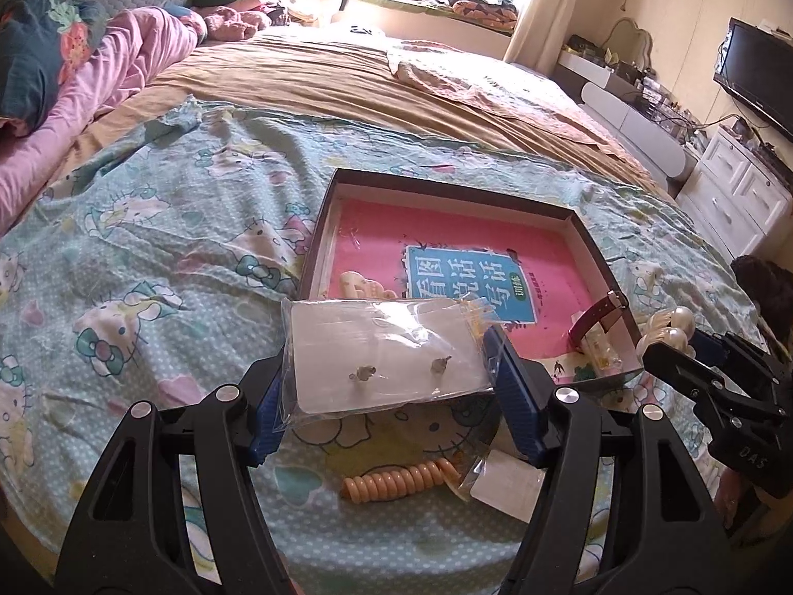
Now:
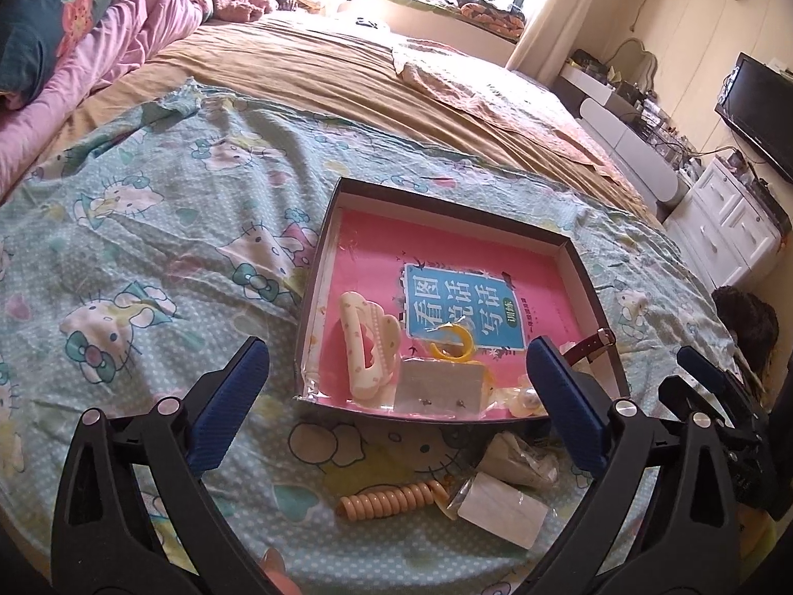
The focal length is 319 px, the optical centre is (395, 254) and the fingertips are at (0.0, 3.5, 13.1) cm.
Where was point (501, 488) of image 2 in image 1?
[517, 466]
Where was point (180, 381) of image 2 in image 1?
[184, 367]
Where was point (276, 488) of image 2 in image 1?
[277, 470]
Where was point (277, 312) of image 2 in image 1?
[279, 298]
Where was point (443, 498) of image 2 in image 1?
[453, 478]
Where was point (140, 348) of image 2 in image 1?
[146, 338]
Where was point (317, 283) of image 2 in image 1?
[317, 267]
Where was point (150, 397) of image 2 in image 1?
[154, 384]
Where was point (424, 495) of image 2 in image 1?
[432, 474]
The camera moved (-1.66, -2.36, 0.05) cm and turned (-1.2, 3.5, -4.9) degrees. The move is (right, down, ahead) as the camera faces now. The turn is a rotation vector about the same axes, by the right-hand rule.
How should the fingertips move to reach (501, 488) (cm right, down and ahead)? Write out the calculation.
Same point in image 1: (517, 466)
Lens distortion: too large to triangulate
Depth ≈ 16.8 cm
Right of the camera ≈ 7.4 cm
Down from the camera ≈ 16.3 cm
From the fingertips = (right, down, depth) - fingertips = (7.4, 16.3, 16.8) - (0.0, 3.5, 13.1) = (7.4, 12.8, 3.7) cm
Would closing now pinch that exact spot? no
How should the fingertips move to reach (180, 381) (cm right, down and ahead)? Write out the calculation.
Same point in image 1: (184, 367)
Lens distortion: too large to triangulate
Depth ≈ 16.3 cm
Right of the camera ≈ -14.2 cm
Down from the camera ≈ 8.4 cm
From the fingertips = (right, down, depth) - fingertips = (-14.2, 8.4, 16.3) - (0.0, 3.5, 13.1) = (-14.2, 4.9, 3.2) cm
Would closing now pinch that exact spot? no
